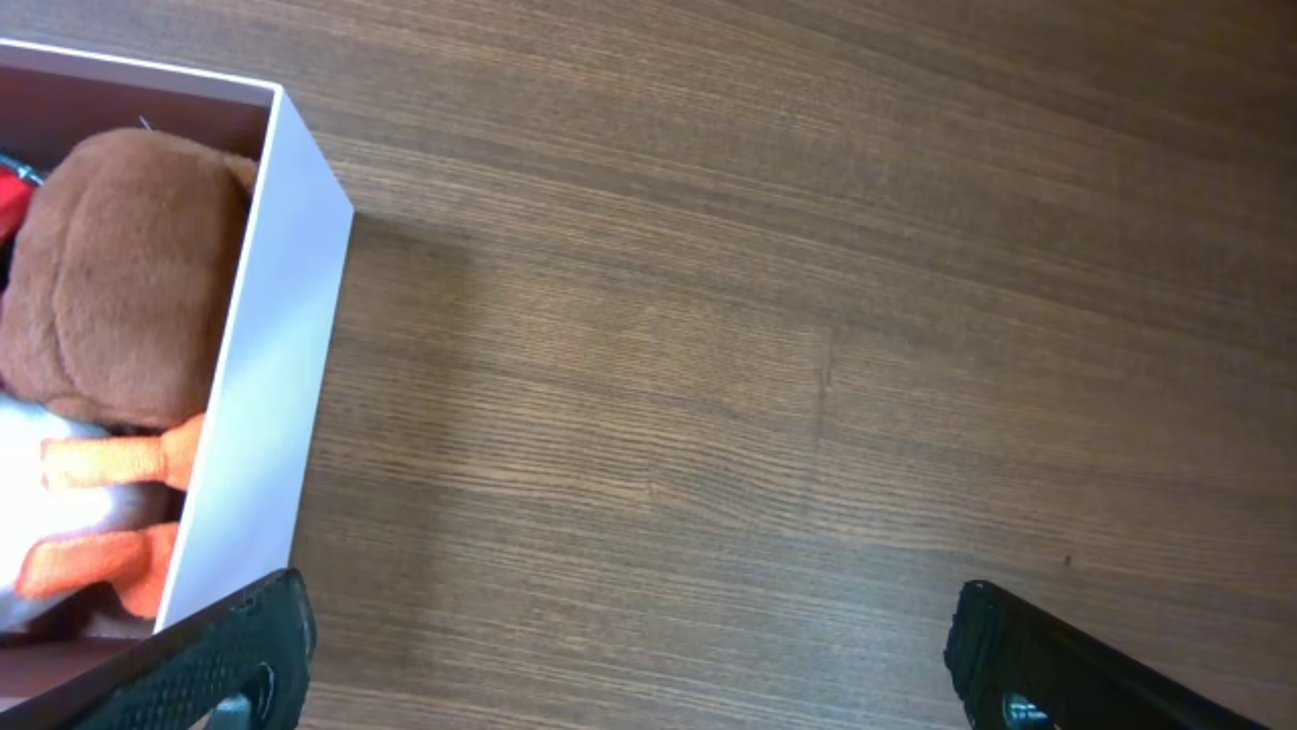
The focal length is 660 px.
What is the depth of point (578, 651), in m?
0.27
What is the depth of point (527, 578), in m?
0.28
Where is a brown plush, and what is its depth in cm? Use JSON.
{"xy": [114, 307], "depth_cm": 19.9}
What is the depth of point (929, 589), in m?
0.30
